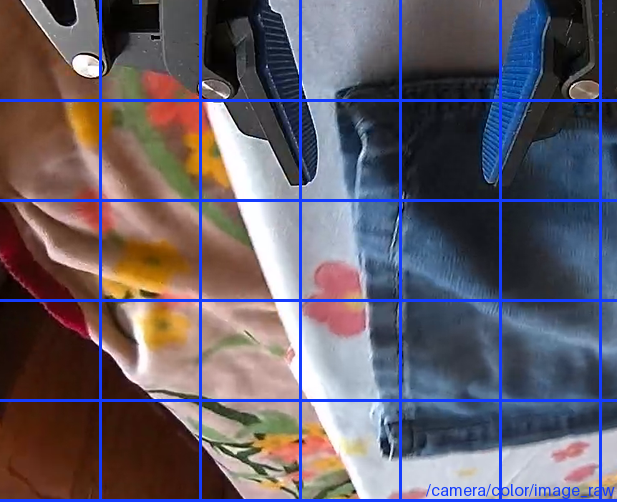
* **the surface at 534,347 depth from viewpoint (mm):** 221
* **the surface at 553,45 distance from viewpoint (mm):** 65
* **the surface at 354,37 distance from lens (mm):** 145
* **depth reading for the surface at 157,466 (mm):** 1406
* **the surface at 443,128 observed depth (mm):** 149
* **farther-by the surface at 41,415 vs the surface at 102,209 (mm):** 477
